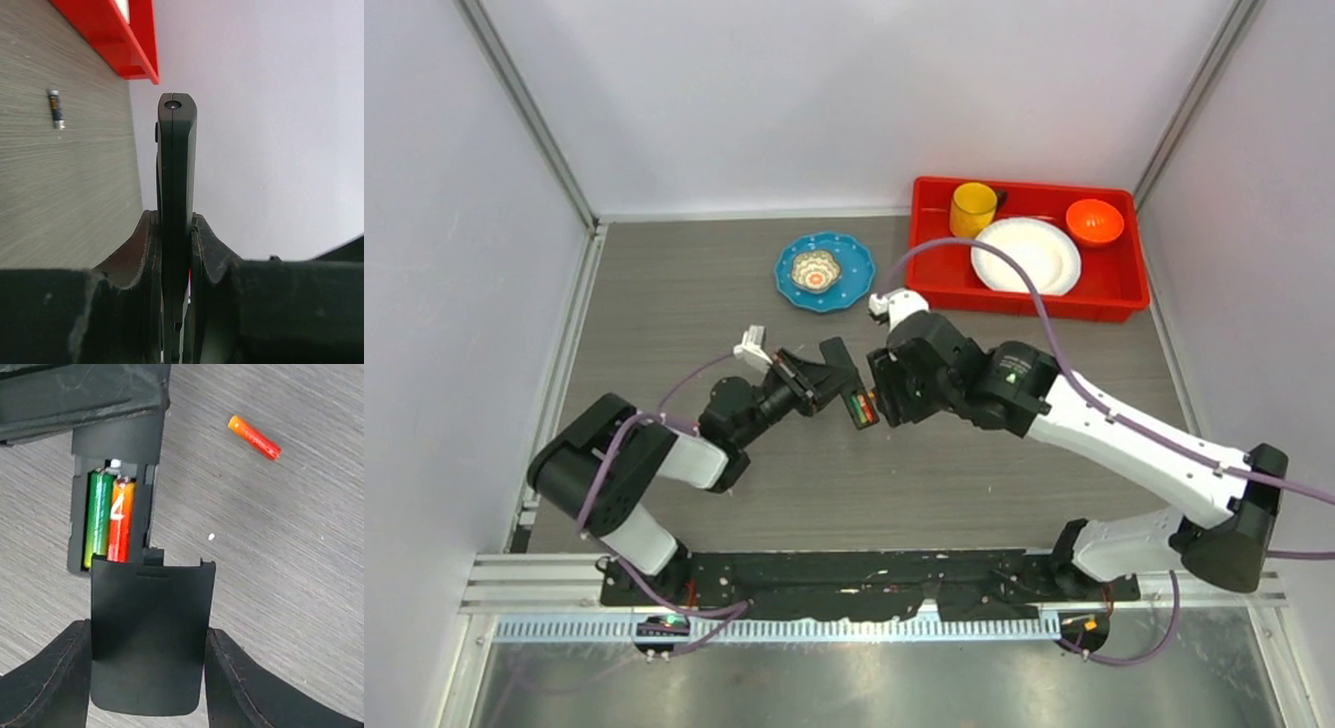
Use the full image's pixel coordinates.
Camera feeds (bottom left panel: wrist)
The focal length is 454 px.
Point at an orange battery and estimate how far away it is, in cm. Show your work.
Position in the image: (255, 437)
Opposite edges: (230, 419), (279, 456)
Apparent size = sqrt((279 - 230)^2 + (456 - 419)^2) = 61 px
Physical size: about 4.3 cm
Distance from the camera = focal length * physical size / apparent size = 454 * 4.3 / 61 = 32.0 cm
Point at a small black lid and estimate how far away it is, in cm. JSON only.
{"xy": [153, 593], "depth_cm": 13.6}
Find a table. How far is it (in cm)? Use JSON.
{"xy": [340, 593], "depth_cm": 33.7}
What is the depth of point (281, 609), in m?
0.344
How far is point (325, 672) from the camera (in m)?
0.346
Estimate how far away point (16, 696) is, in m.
0.085
